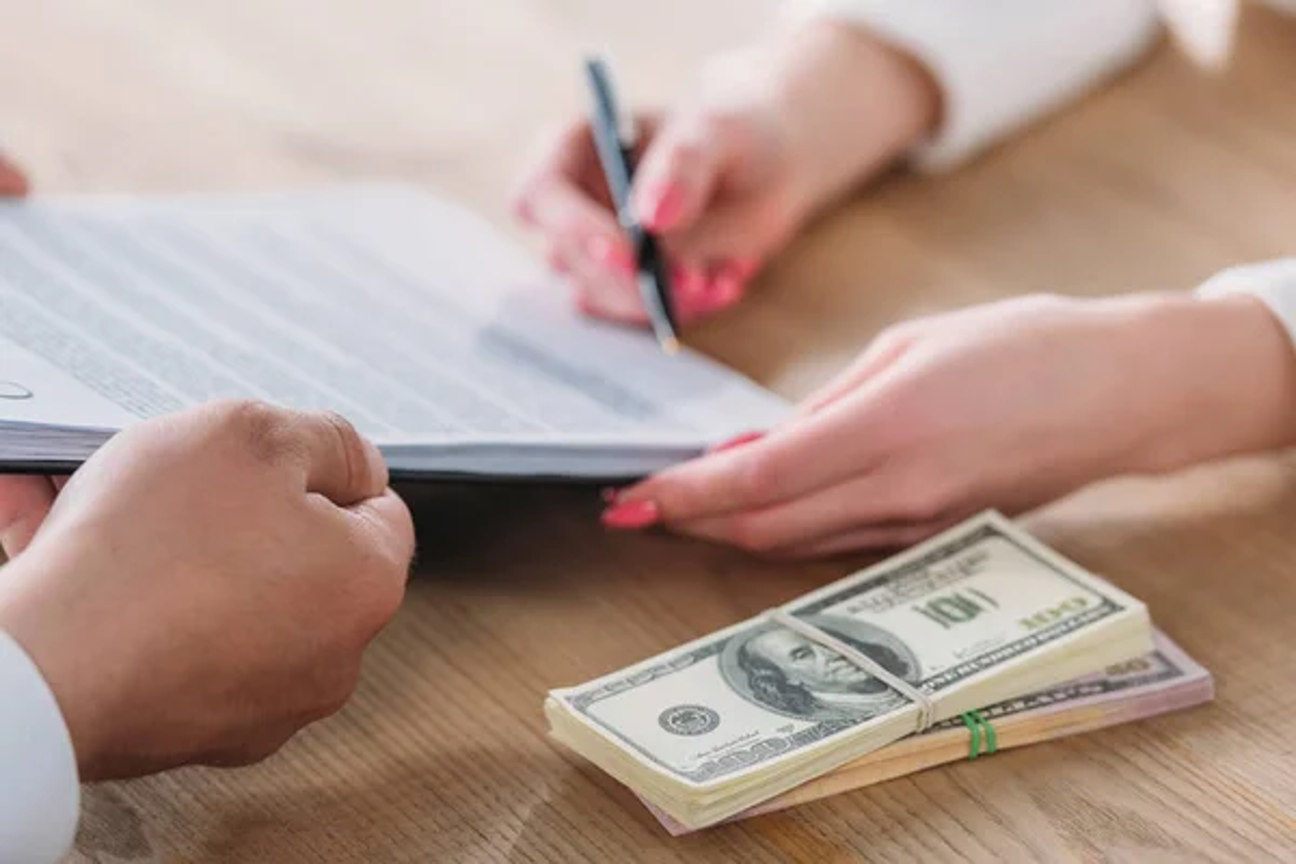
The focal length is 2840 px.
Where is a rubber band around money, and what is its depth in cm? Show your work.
Position in the image: (860, 664)
Opposite edges: (770, 610), (934, 713)
Size in pixels = √((934 - 770)² + (713 - 610)²) = 194 px
Actual size ≈ 5.3 cm
Distance from the camera = focal length · actual size / size in pixels = 2840 · 5.3 / 194 = 77.6 cm
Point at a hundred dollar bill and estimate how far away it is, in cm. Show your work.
Position in the image: (826, 694)
Opposite edges: (575, 750), (1119, 590)
Size in pixels = √((1119 - 575)² + (750 - 590)²) = 567 px
Actual size ≈ 15.8 cm
Distance from the camera = focal length · actual size / size in pixels = 2840 · 15.8 / 567 = 79.1 cm
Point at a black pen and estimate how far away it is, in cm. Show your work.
Position in the image: (621, 199)
Opposite edges: (592, 57), (670, 353)
Size in pixels = √((670 - 592)² + (353 - 57)²) = 306 px
Actual size ≈ 10.9 cm
Distance from the camera = focal length · actual size / size in pixels = 2840 · 10.9 / 306 = 101.2 cm
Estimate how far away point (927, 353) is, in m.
0.862
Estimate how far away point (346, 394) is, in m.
0.853
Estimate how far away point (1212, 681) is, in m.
0.814
